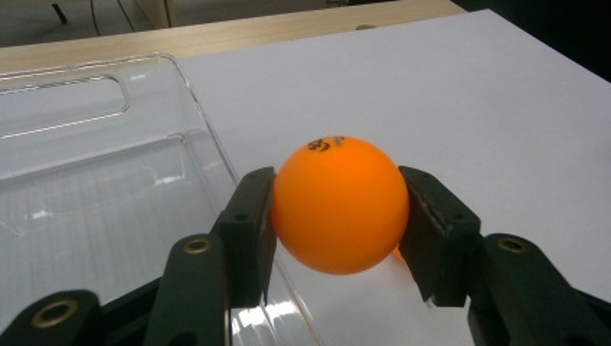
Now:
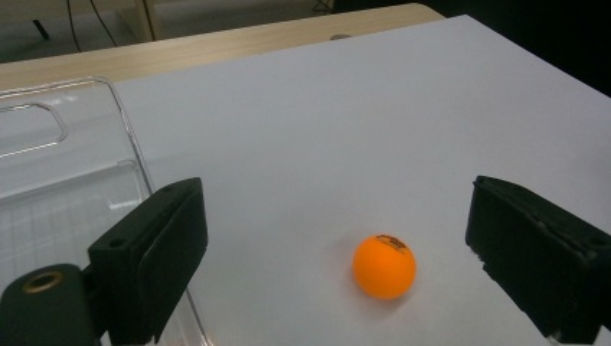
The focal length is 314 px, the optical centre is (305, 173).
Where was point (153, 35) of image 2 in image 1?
[169, 22]
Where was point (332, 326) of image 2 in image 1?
[367, 288]
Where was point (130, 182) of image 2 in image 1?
[177, 155]
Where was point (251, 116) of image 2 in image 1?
[286, 98]
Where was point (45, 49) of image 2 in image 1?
[64, 33]
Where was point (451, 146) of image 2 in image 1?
[474, 134]
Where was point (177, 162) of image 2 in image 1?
[221, 137]
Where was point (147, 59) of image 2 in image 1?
[184, 43]
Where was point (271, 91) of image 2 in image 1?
[303, 76]
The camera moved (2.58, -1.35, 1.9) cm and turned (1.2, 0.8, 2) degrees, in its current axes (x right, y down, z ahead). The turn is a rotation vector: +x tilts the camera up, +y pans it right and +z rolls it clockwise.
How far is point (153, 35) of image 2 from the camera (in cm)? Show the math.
Same point in image 1: (169, 22)
Lens distortion: small
Without the rotation = (169, 22) rotated by (-1.2, -0.8, -2) degrees = (160, 34)
Parallax in x = 160 - 153 = 7 px, too small to triangulate
Depth ~ 136.7 cm
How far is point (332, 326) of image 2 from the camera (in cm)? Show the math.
Same point in image 1: (367, 288)
Lens distortion: small
Without the rotation = (367, 288) rotated by (-1.2, -0.8, -2) degrees = (367, 293)
Parallax in x = 367 - 332 = 35 px
Pixels from centre = 367 - 305 = 62 px
Depth = (focal length * move right - pixels from centre * move ahead) / parallax = (314 * 2.58 - 62 * 1.9) / 35 = (810.12 - 117.8) / 35 = 692.32 / 35 = 19.8 cm
